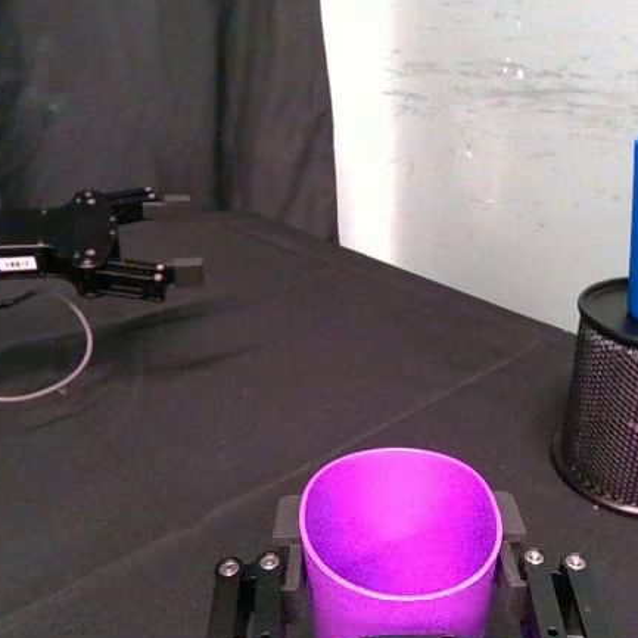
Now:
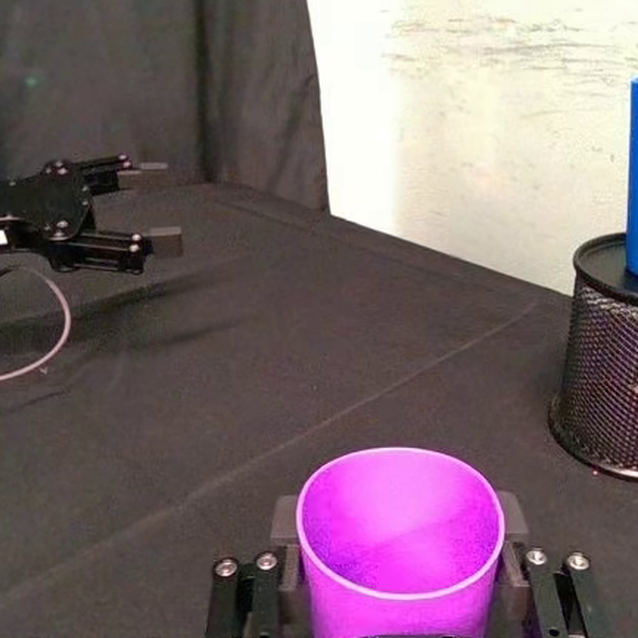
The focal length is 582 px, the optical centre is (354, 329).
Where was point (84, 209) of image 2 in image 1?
[111, 239]
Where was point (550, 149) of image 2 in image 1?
[555, 189]
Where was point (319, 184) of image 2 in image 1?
[329, 215]
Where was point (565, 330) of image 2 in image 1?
[568, 368]
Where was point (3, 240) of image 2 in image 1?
[33, 266]
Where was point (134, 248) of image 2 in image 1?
[158, 277]
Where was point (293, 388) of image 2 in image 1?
[304, 415]
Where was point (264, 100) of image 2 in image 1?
[279, 133]
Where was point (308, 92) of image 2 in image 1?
[322, 126]
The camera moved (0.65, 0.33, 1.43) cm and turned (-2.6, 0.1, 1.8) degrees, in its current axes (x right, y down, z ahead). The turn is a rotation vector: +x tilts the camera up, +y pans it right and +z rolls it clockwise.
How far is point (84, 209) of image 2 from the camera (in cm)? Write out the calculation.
Match in image 1: (111, 239)
Lens distortion: small
Corrected for the turn = (111, 239) rotated by (2.6, -0.1, -1.8) degrees = (105, 219)
Parallax in x = 105 − 84 = 21 px
Pixels from centre = 105 − 354 = -249 px
Depth = (focal length × move right − pixels from centre × move ahead) / parallax = (582 × 0.65 − (-249) × 1.43) / 21 = (378.3 − (-356.07)) / 21 = 734.37 / 21 = 35.0 cm
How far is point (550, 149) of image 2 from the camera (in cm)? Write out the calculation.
Match in image 1: (555, 189)
Lens distortion: small
Corrected for the turn = (555, 189) rotated by (2.6, -0.1, -1.8) degrees = (551, 154)
Parallax in y = 154 − 149 = 5 px, too small to triangulate
Estimated depth ≈ 74.3 cm
